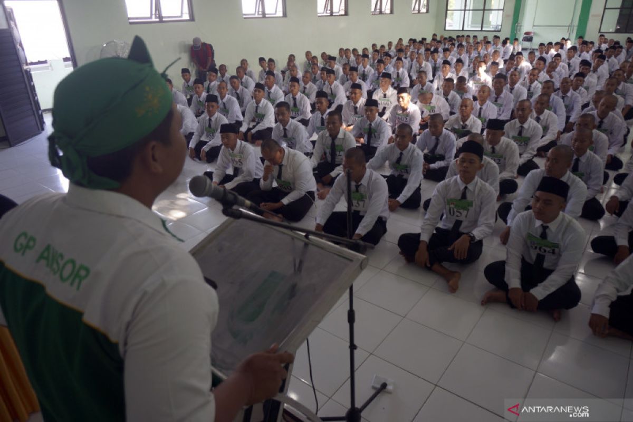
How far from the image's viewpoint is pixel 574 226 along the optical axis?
9.37ft

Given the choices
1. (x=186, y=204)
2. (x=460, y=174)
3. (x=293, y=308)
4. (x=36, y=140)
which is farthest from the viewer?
(x=36, y=140)

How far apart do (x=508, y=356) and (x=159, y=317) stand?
8.40 ft

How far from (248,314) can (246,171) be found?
13.0ft

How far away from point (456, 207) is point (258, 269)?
8.69 ft

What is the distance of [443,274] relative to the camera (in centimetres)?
340

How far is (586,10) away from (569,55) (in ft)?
21.1

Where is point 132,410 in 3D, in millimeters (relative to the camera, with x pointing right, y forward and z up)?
(-295, 652, -320)

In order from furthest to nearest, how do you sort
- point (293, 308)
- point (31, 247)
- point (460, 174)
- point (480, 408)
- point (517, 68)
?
point (517, 68) > point (460, 174) > point (480, 408) > point (293, 308) > point (31, 247)

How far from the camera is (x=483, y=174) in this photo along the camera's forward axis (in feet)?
14.4

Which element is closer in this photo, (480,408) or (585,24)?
(480,408)

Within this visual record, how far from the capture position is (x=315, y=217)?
15.5ft

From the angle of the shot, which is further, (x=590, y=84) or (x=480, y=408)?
(x=590, y=84)

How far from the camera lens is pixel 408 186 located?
15.4ft

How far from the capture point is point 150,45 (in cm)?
963

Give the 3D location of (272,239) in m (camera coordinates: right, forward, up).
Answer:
(-0.16, 1.44, -0.10)

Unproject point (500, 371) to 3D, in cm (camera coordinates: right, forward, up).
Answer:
(112, 248, -98)

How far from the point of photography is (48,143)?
2.56ft

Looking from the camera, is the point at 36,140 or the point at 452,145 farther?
the point at 36,140

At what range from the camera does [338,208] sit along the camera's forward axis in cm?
482

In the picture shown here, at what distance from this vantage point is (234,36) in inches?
437

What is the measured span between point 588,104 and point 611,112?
296 centimetres

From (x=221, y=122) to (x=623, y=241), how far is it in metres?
5.54
